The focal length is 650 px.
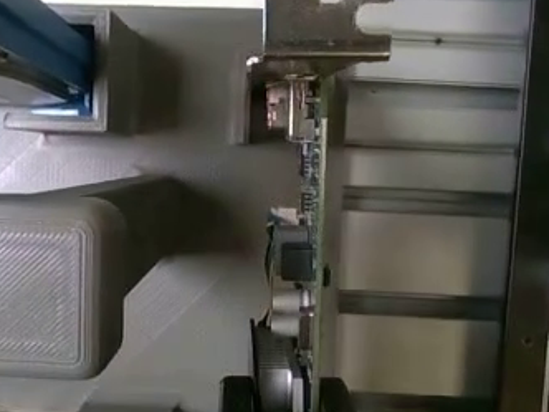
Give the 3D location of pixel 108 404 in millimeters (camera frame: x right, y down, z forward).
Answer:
(-63, 76, 243)

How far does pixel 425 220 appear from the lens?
0.250 metres

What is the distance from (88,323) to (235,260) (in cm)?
14.3

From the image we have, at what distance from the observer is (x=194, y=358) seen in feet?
0.804

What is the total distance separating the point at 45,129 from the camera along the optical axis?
20.7 cm

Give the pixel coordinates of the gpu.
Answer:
(303, 202)

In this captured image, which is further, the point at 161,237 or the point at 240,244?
the point at 240,244

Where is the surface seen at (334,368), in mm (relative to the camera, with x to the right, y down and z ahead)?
(23, 63, 253)

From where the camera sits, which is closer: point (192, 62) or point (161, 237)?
point (161, 237)

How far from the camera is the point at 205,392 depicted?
0.246 m

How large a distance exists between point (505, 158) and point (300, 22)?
0.493ft

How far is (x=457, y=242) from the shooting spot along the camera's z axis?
0.250 m

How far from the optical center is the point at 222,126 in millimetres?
240

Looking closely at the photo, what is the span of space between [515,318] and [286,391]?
0.127 metres

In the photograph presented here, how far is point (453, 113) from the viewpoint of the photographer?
248mm

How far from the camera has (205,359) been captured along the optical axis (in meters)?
0.245

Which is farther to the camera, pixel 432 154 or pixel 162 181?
pixel 432 154
